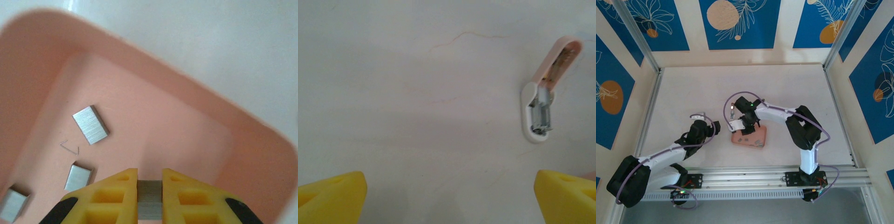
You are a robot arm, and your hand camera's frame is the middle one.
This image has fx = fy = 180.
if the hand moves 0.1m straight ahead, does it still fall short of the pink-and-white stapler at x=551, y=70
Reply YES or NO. YES
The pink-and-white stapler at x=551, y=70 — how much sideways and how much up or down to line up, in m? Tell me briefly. Needs 0.109m to the right and 0.028m up to point at the pink-and-white stapler at x=551, y=70.
